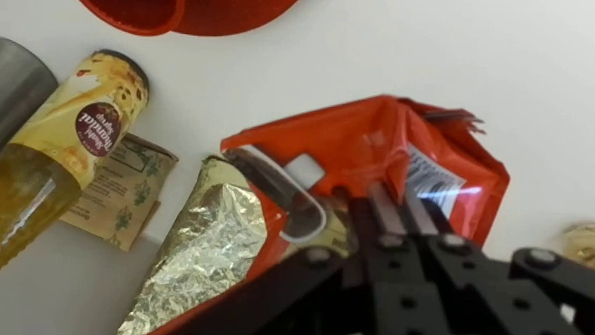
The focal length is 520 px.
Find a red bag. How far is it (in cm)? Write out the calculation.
Location: (391, 140)
Endpoints: (355, 196), (385, 96)
Span in the image = sqrt((385 - 355)^2 + (196 - 96)^2) = 104 px
Actual span ≈ 3.3 cm
Distance from the camera = focal length * actual span / span in the image = 520 * 3.3 / 104 = 16.5 cm
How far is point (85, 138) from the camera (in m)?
0.47
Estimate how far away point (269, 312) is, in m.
0.10
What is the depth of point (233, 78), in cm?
50.1
